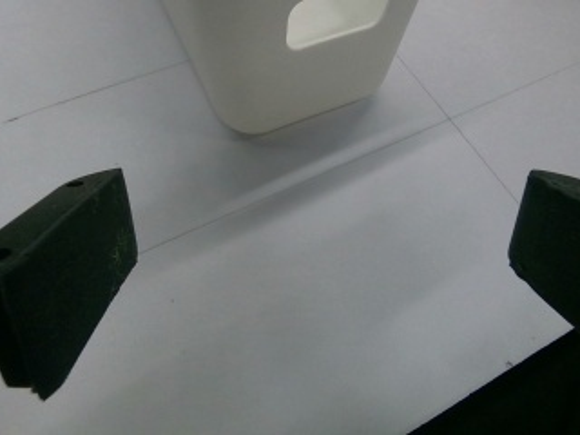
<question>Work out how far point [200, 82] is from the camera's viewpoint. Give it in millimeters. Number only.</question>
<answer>205</answer>
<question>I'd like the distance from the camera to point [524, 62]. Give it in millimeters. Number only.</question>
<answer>219</answer>
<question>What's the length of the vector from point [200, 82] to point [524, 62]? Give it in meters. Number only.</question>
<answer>0.181</answer>
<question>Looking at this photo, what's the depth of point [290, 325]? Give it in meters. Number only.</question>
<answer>0.154</answer>
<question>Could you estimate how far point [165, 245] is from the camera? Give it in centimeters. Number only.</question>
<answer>16.6</answer>
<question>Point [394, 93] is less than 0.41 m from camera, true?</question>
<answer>yes</answer>
